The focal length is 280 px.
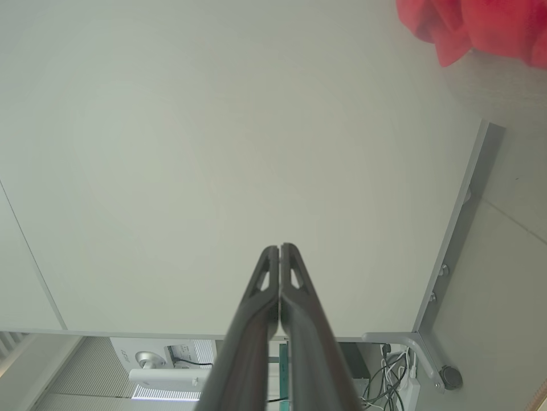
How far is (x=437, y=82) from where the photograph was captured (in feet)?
1.99

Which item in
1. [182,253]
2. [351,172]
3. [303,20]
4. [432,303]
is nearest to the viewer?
[303,20]

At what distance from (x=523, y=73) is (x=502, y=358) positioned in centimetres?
70.2

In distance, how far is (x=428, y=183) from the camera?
0.70 m

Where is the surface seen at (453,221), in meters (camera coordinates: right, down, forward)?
(0.484, 0.042, 0.734)

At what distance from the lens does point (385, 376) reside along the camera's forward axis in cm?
119.4

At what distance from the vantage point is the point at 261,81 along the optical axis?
0.62 meters

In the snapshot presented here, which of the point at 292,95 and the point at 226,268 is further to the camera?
the point at 226,268

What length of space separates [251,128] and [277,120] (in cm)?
6.2

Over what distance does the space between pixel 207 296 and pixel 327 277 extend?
37.3 cm

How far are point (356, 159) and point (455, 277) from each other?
0.50m

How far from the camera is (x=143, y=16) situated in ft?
1.88

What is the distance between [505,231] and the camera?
63.3 cm

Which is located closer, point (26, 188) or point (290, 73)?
point (290, 73)

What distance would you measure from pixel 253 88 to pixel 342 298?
2.079 ft

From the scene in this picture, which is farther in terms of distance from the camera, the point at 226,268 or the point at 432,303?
the point at 432,303

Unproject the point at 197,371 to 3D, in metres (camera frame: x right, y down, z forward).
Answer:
(-0.353, 0.770, 1.233)

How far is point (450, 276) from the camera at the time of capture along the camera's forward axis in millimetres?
834

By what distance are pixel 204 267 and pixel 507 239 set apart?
77.6 centimetres

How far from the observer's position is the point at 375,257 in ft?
2.56

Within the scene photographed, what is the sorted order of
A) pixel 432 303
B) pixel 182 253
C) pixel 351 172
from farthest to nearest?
pixel 432 303, pixel 182 253, pixel 351 172

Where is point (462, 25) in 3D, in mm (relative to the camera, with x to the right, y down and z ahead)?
(138, -132, 207)

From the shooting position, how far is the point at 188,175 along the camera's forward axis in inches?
27.50
